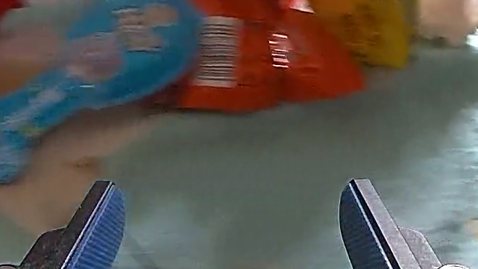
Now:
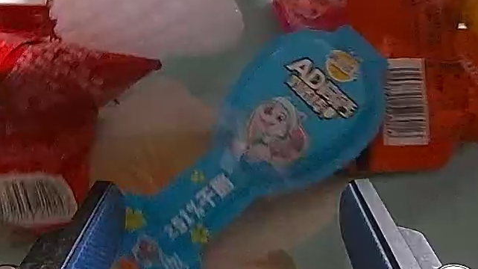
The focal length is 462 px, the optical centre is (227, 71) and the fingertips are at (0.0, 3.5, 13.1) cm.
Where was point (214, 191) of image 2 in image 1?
[46, 99]
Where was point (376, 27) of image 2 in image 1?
out of view
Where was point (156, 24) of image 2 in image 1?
out of view
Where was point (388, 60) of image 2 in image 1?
[206, 17]
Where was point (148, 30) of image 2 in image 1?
out of view
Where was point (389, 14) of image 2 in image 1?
out of view
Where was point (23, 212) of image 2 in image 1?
out of view
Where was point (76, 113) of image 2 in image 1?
out of view
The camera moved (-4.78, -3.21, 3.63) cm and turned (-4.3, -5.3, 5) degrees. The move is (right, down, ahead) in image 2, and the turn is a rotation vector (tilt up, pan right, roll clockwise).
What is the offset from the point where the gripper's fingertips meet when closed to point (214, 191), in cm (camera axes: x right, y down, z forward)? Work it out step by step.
Same point in image 1: (46, 99)
Lens distortion: too large to triangulate
Estimated depth ≈ 13.2 cm
Right of the camera = (x - centre x) · depth / focal length = (214 - 227) · 13.2 / 462 = -0.4 cm
Down from the camera = (y - centre y) · depth / focal length = (191 - 71) · 13.2 / 462 = 3.4 cm
Offset = (right, down, depth) - fingertips = (-0.4, 3.4, 13.2) - (0.0, 3.5, 13.1) = (-0.4, -0.1, 0.1) cm
Between the fingers? yes
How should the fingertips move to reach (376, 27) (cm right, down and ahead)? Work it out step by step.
Same point in image 1: out of view, so can't triangulate
Estimated depth ≈ 15.1 cm
Right of the camera ≈ 5.1 cm
Down from the camera ≈ -1.5 cm
Offset = (right, down, depth) - fingertips = (5.1, -1.5, 15.1) - (0.0, 3.5, 13.1) = (5.1, -5.0, 2.0) cm
Between the fingers? no
